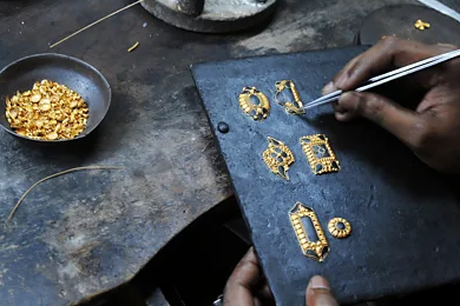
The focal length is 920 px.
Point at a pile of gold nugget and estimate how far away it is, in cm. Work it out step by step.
Pixel: (47, 112)
Edges: (6, 111), (87, 113)
Size in the image = √((87 − 6)² + (113 − 111)²) = 81 px
True size ≈ 6.4 cm
Depth = focal length × true size / size in the image = 920 × 6.4 / 81 = 72.7 cm
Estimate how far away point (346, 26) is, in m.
0.865
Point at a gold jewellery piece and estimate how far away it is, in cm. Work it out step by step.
Pixel: (302, 234)
Edges: (296, 203), (321, 261)
Size in the image = √((321 − 296)² + (261 − 203)²) = 63 px
True size ≈ 4.6 cm
Depth = focal length × true size / size in the image = 920 × 4.6 / 63 = 67.2 cm
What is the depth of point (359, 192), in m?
0.698
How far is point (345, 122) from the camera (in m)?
0.733
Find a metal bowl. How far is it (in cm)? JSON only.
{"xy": [57, 74], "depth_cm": 74.7}
